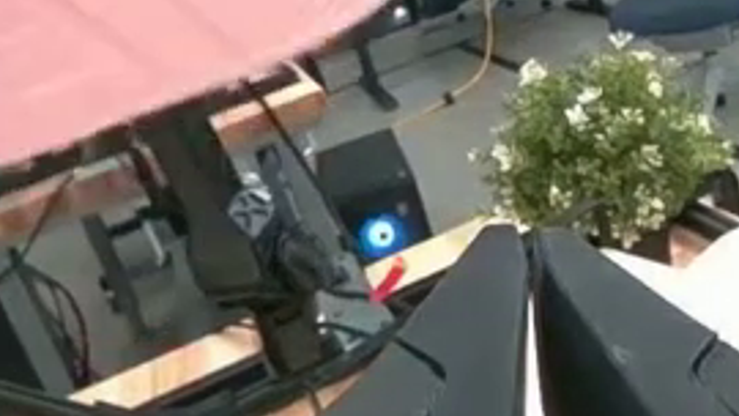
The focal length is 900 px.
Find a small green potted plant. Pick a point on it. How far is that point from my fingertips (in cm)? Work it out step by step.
Where the fingertips would meet: at (549, 258), depth: about 10.9 cm
Small green potted plant: at (611, 143), depth: about 63.4 cm
Ahead = object depth - fingertip depth = 63.4 - 10.9 = 52.5 cm
Right of the fingertips: about 9.5 cm
Down from the fingertips: about 0.8 cm
Distance = sqrt(ahead^2 + right^2 + down^2) = sqrt(52.5^2 + 9.5^2 + 0.8^2) = 53.4 cm
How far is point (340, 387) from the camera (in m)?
0.751
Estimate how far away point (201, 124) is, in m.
0.671
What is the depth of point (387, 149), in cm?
235.7
